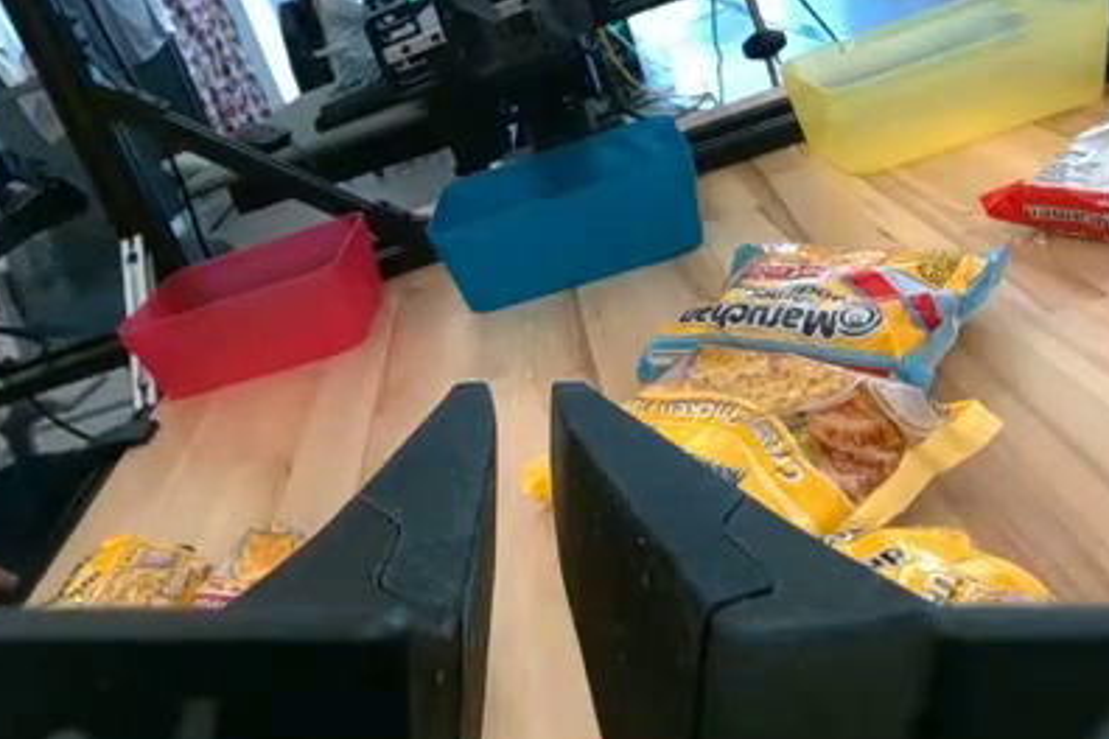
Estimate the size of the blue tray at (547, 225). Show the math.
Real size ≈ 17.3 cm
Opposite edges: (442, 254), (696, 177)
Size in pixels = √((696 − 442)² + (254 − 177)²) = 265 px
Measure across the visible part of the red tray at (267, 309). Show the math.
Real size ≈ 19.2 cm
Opposite edges: (132, 353), (376, 273)
Size in pixels = √((376 − 132)² + (353 − 273)²) = 257 px
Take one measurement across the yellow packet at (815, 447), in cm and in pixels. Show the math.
Real size ≈ 12.2 cm
Opposite edges: (632, 402), (931, 476)
Size in pixels = √((931 − 632)² + (476 − 402)²) = 308 px
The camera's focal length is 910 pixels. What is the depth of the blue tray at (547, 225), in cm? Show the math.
Distance from the camera = focal length × real size / size in pixels = 910 × 17.3 / 265 = 59.4 cm
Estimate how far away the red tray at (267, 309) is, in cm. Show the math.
Distance from the camera = focal length × real size / size in pixels = 910 × 19.2 / 257 = 68.0 cm
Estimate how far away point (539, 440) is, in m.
0.46
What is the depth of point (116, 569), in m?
0.42
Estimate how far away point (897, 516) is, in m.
0.33
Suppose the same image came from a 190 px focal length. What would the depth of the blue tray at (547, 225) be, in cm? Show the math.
Distance from the camera = focal length × real size / size in pixels = 190 × 17.3 / 265 = 12.4 cm
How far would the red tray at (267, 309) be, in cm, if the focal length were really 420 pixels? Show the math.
Distance from the camera = focal length × real size / size in pixels = 420 × 19.2 / 257 = 31.4 cm
